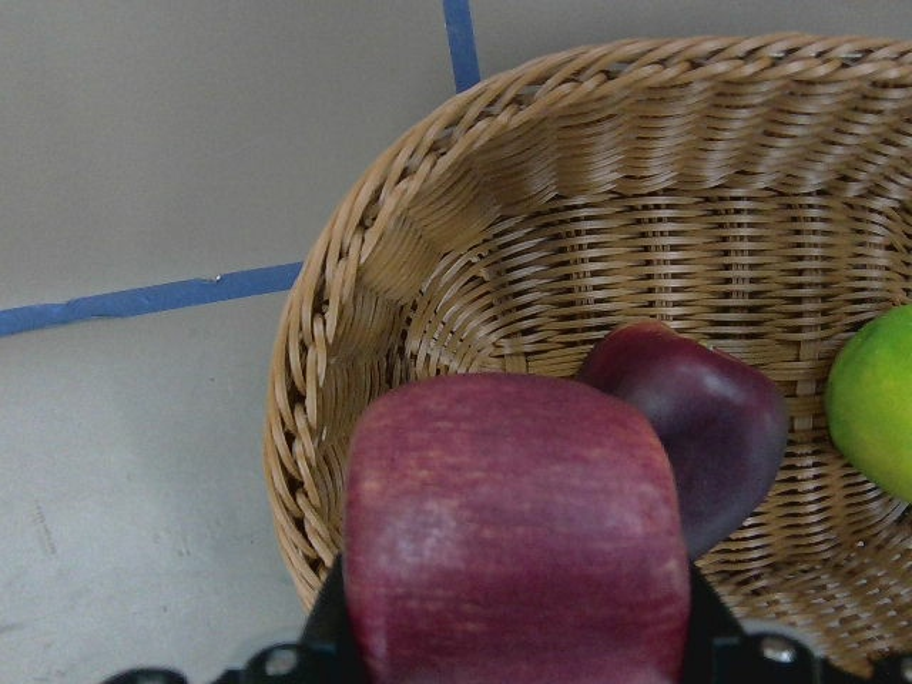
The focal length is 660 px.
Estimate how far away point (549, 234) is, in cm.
25.7
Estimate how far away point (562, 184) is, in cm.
24.5
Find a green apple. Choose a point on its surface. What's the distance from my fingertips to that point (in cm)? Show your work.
Where the fingertips would meet: at (507, 580), depth ~ 16.0 cm
Green apple: at (869, 385), depth ~ 24.6 cm
Forward = object depth - fingertip depth = 24.6 - 16.0 = 8.6 cm
Right of the fingertips ~ 14.1 cm
Down from the fingertips ~ -4.1 cm
Straight-line distance = sqrt(forward**2 + right**2 + down**2) = sqrt(8.6**2 + 14.1**2 + (-4.1)**2) = 17.0 cm
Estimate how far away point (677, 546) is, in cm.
13.1
